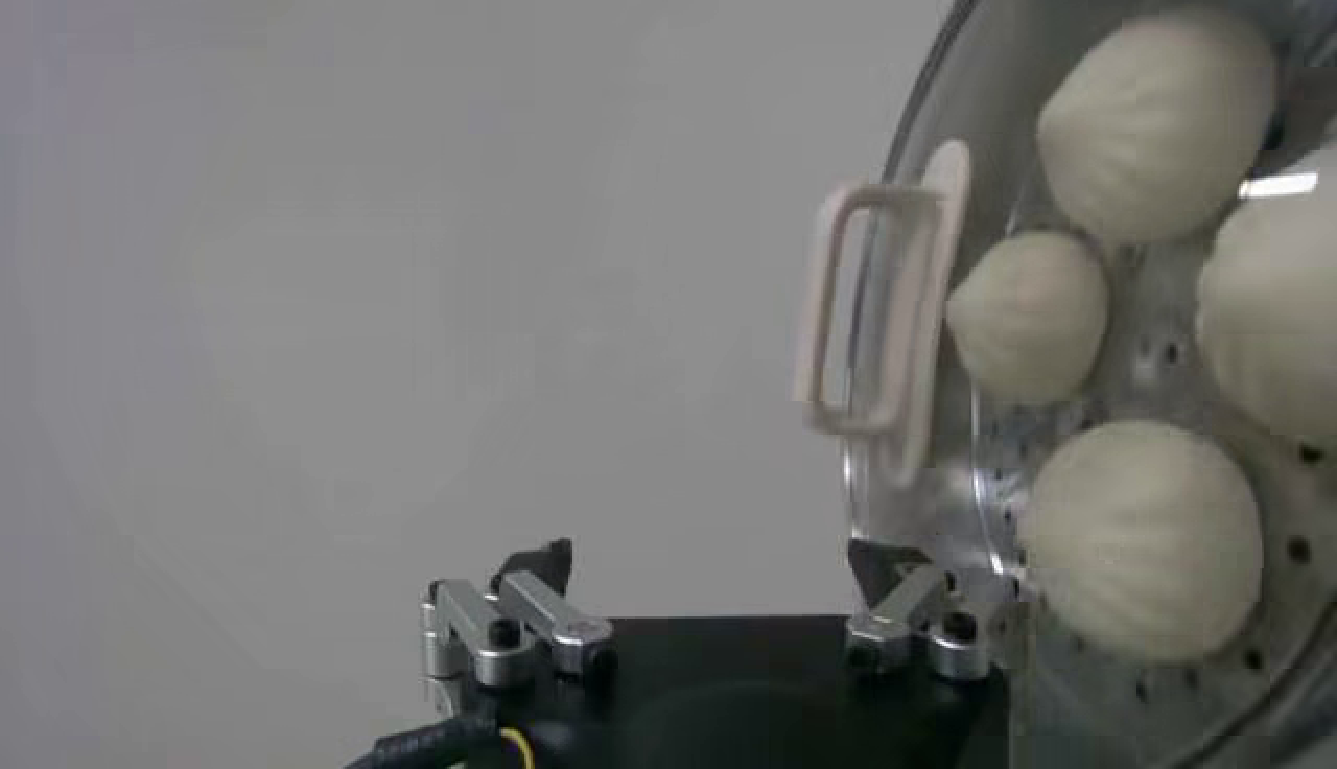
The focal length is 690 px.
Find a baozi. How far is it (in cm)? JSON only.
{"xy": [1139, 540], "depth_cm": 20.5}
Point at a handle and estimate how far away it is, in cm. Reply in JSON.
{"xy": [868, 314], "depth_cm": 37.1}
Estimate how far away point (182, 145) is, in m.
0.534
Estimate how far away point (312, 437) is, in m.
0.561
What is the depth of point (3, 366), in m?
0.550
